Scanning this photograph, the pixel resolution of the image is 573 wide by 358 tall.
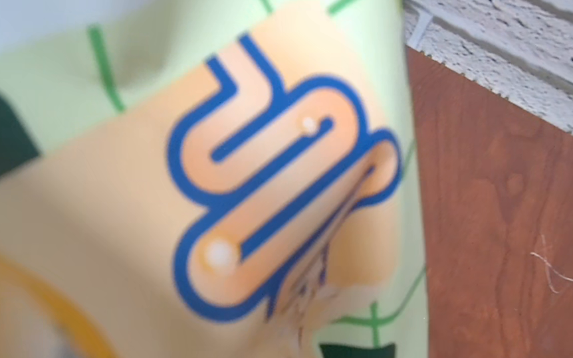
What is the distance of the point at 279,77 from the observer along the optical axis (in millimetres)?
75

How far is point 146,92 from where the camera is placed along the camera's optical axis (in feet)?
0.215

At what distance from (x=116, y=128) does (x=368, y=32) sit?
44 mm

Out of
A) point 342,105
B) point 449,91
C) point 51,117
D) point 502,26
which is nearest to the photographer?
point 51,117

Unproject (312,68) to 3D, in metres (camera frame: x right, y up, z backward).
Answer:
(0.004, 0.016, -0.078)

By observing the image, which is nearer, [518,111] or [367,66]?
[367,66]

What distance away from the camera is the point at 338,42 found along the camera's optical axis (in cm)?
7.9

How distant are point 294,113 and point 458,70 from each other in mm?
445

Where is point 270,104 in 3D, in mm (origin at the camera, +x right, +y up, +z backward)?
(-3, 11, -75)

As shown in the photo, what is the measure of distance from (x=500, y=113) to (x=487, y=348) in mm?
237

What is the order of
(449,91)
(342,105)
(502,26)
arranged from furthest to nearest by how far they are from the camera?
(502,26), (449,91), (342,105)

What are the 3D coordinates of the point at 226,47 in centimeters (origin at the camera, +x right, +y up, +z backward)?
(-0.9, 1.8, -7.1)

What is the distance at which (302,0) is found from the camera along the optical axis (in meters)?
0.076

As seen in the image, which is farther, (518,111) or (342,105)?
(518,111)

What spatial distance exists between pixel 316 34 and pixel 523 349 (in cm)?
23.7

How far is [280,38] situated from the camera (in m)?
0.075

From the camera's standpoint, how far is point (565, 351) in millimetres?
253

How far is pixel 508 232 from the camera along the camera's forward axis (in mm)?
312

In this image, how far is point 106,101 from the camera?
63 millimetres

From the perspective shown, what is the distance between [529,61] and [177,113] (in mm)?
461

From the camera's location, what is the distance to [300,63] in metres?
0.077

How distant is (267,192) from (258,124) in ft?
0.034
